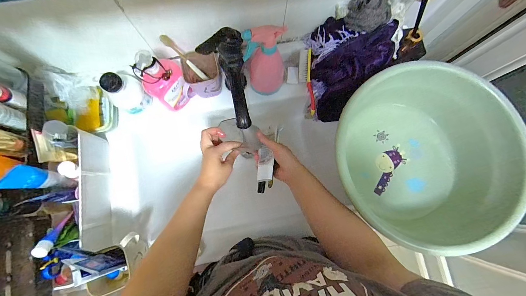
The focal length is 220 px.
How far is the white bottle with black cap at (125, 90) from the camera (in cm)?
50.5
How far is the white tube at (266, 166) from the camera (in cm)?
52.9
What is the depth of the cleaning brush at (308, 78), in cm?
56.3
